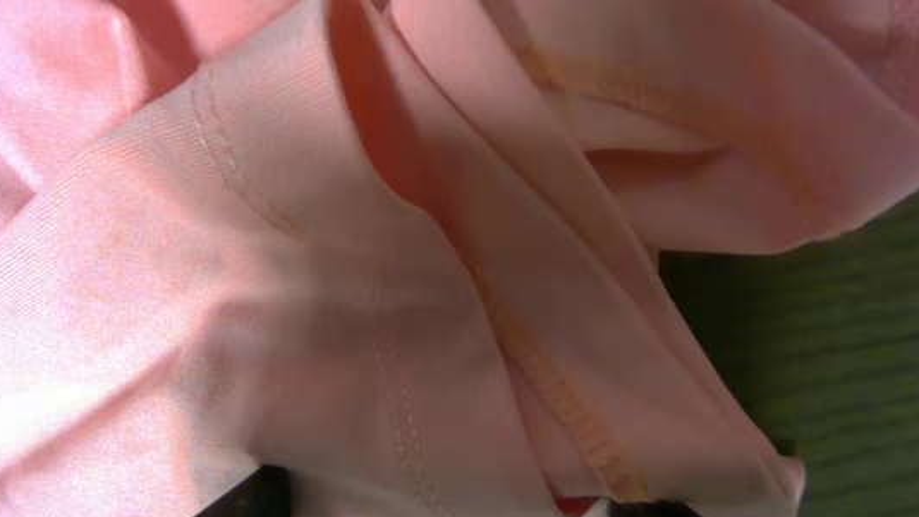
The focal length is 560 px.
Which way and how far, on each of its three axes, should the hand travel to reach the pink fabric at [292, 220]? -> Left: 2.4 cm, then up: 4.7 cm, then forward: 1.3 cm
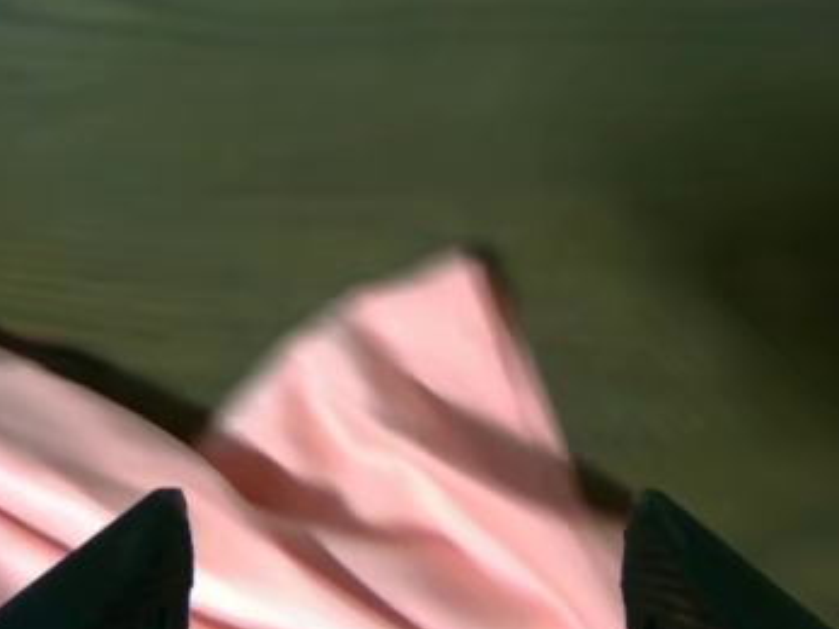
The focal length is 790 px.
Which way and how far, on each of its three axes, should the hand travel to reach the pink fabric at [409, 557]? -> Right: 0.0 cm, then down: 11.1 cm, then forward: 11.1 cm
